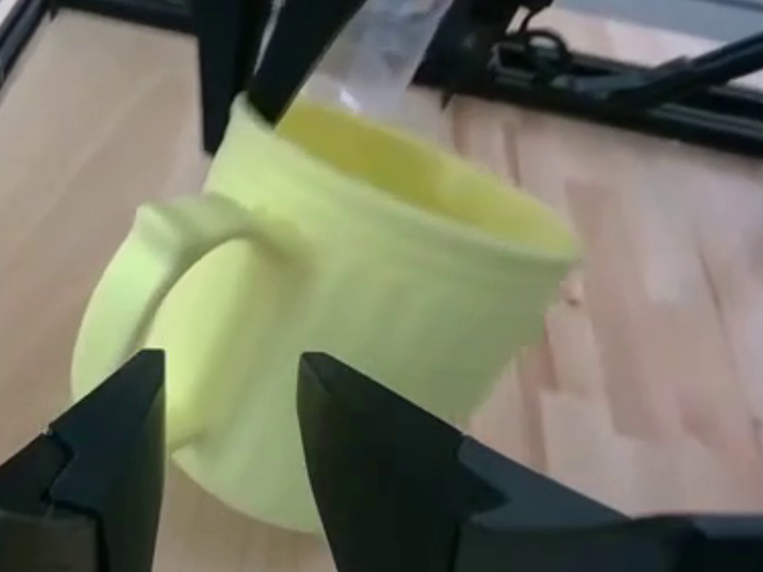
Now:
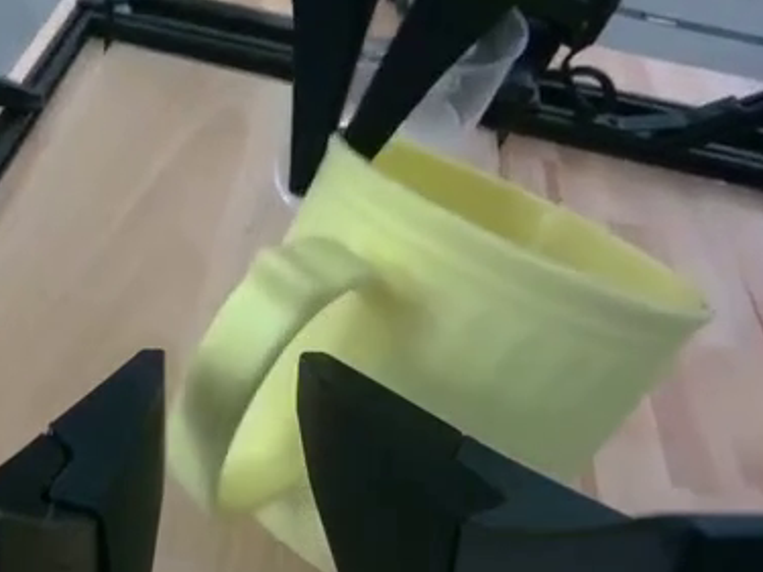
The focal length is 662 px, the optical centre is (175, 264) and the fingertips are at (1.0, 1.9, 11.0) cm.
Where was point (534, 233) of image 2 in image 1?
[434, 188]
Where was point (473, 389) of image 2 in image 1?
[356, 337]
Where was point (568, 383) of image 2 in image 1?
[447, 324]
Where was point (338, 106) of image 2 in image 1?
[245, 70]
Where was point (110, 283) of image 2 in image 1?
[54, 249]
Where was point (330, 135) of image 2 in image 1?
[234, 98]
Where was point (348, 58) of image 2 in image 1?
[248, 20]
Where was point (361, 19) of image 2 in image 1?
out of view
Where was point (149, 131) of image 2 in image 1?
[96, 99]
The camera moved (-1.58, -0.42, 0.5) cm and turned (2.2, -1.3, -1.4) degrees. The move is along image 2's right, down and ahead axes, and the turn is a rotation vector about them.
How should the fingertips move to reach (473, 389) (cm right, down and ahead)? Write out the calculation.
Match in image 1: (356, 337)
Lens distortion: small
Corrected for the turn = (356, 337) rotated by (-2.2, 1.3, 1.4) degrees = (371, 368)
Shift in x = 371 - 473 = -102 px
Pixels from centre = 371 - 175 = 196 px
Depth = (focal length × move right - pixels from centre × move ahead) / shift = (662 × (-1.58) - 196 × 0.5) / (-102) = (-1045.96 - 98) / (-102) = -1143.96 / (-102) = 11.2 cm
Right of the camera = (x - centre x) × depth / focal length = (473 - 175) × 11.2 / 662 = 5.0 cm
Down from the camera = (y - centre y) × depth / focal length = (389 - 264) × 11.2 / 662 = 2.1 cm
From the fingertips = (right, down, depth) - fingertips = (5.0, 2.1, 11.2) - (1.0, 1.9, 11.0) = (4.0, 0.2, 0.2) cm
Between the fingers? maybe
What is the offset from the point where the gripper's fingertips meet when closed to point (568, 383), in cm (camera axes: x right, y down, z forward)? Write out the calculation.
Match in image 1: (447, 324)
Lens distortion: small
Corrected for the turn = (447, 324) rotated by (-2.2, 1.3, 1.4) degrees = (464, 357)
Shift in x = 464 - 568 = -104 px
Pixels from centre = 464 - 175 = 289 px
Depth = (focal length × move right - pixels from centre × move ahead) / shift = (662 × (-1.58) - 289 × 0.5) / (-104) = (-1045.96 - 144.5) / (-104) = -1190.46 / (-104) = 11.4 cm
Right of the camera = (x - centre x) × depth / focal length = (568 - 175) × 11.4 / 662 = 6.8 cm
Down from the camera = (y - centre y) × depth / focal length = (383 - 264) × 11.4 / 662 = 2.0 cm
From the fingertips = (right, down, depth) - fingertips = (6.8, 2.0, 11.4) - (1.0, 1.9, 11.0) = (5.8, 0.1, 0.4) cm
Between the fingers? no
